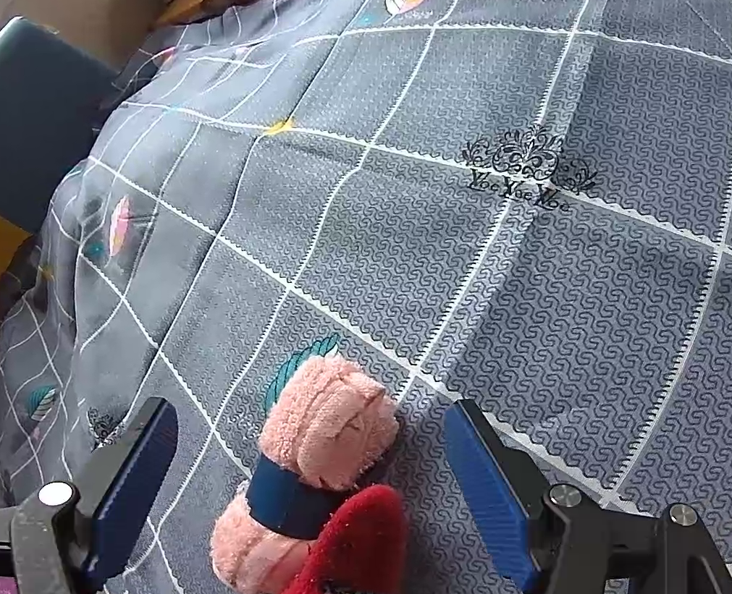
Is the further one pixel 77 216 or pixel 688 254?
pixel 77 216

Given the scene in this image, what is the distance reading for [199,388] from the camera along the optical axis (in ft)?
0.96

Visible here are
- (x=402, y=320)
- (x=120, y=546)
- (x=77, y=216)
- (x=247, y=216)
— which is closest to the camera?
(x=120, y=546)

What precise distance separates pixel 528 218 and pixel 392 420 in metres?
0.11

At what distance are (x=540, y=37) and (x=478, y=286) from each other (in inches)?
6.39

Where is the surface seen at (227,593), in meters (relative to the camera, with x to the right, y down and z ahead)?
(-0.076, 0.179, 0.214)

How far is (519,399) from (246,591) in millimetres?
150

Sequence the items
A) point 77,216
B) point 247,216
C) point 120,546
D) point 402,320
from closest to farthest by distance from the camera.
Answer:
point 120,546 → point 402,320 → point 247,216 → point 77,216

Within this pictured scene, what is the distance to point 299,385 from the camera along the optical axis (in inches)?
7.43

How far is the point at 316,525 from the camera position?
0.572ft

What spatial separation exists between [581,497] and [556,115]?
0.628 ft

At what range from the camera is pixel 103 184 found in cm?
46.2

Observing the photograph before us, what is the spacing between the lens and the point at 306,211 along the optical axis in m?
0.29

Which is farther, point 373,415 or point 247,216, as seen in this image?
point 247,216

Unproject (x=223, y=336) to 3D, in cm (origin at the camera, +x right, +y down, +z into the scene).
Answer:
(-9.8, 2.7, 29.6)

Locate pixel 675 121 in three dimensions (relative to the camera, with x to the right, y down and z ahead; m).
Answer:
(0.150, -0.080, 0.161)

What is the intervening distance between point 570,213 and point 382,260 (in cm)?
10.2

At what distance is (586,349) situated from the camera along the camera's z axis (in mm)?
162

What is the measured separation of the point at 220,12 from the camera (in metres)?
0.67

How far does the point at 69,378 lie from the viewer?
0.47 meters

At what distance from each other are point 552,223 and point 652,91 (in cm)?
9.2

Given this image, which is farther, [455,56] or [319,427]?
[455,56]

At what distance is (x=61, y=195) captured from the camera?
0.54 meters
